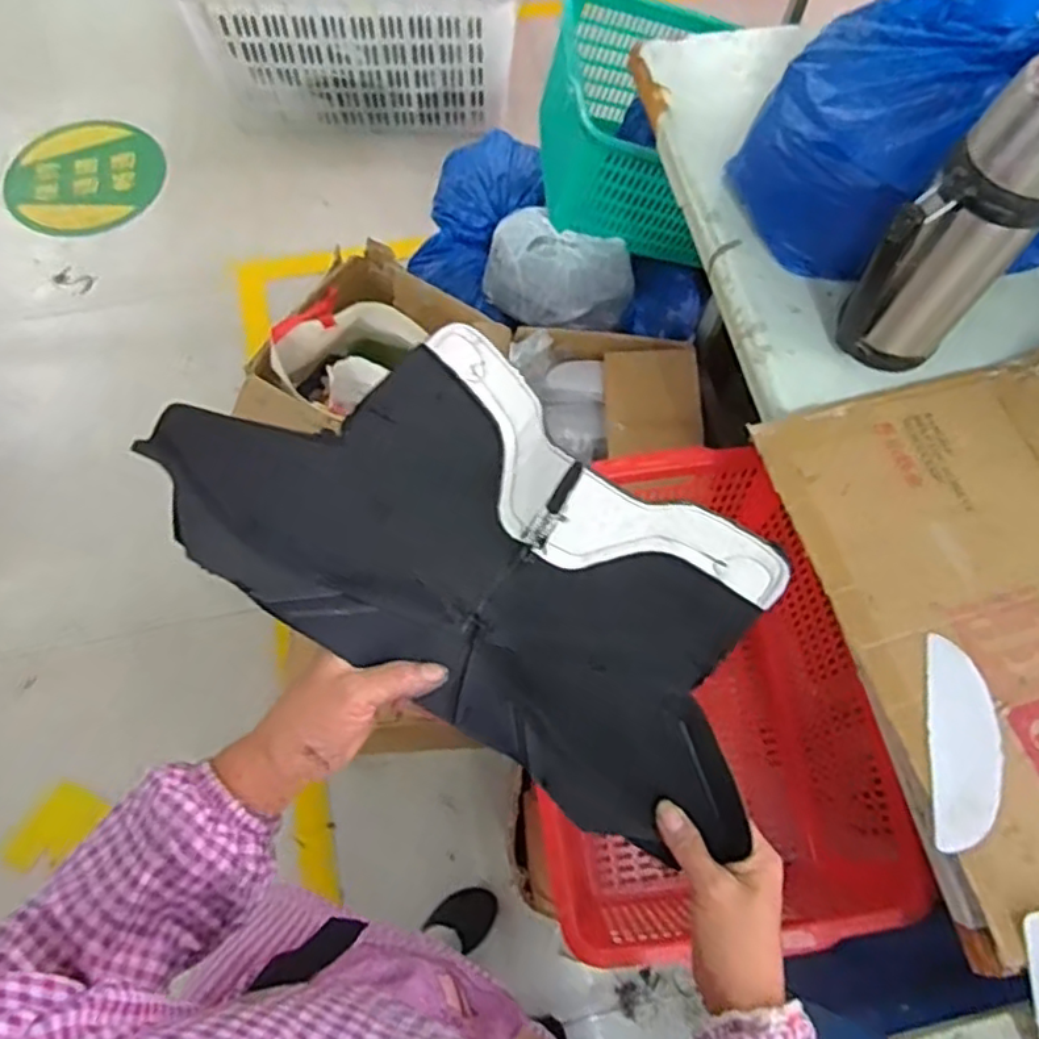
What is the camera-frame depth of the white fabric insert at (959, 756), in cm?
70.9
